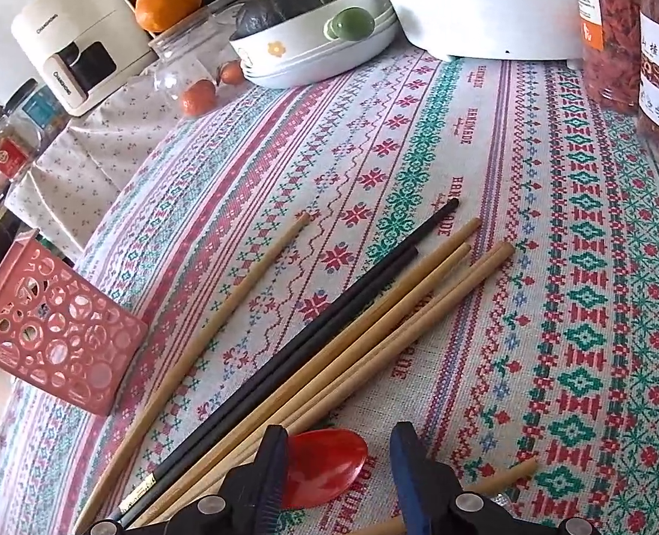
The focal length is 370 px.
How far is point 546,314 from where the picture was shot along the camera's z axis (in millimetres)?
121

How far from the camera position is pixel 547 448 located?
0.093 m

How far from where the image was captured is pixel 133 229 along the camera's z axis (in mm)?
311

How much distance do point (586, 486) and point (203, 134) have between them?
419 mm

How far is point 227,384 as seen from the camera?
0.532ft

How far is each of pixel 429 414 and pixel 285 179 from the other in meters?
0.178

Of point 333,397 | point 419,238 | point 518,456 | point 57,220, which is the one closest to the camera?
point 518,456

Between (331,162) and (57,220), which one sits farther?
(57,220)

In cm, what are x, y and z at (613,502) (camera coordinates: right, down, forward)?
(8.9, 6.7, 7.1)

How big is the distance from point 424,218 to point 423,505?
13.4 cm

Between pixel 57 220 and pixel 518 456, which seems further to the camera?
pixel 57 220

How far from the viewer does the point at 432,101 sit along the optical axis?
236mm

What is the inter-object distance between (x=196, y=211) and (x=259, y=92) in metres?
0.194

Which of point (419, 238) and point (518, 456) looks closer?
point (518, 456)

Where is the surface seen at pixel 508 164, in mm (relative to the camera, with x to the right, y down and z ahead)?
(92, -58, 175)

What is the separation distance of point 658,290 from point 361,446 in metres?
0.133

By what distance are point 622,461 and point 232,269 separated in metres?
0.208

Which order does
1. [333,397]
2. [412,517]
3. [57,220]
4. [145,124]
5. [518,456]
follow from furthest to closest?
1. [57,220]
2. [145,124]
3. [333,397]
4. [518,456]
5. [412,517]

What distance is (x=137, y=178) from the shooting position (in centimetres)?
38.9

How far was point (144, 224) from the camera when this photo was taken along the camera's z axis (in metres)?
0.305

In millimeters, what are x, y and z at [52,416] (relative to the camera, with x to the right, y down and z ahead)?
(-224, 104, 216)

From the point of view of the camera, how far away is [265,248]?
0.688ft

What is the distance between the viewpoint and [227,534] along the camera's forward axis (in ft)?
0.207
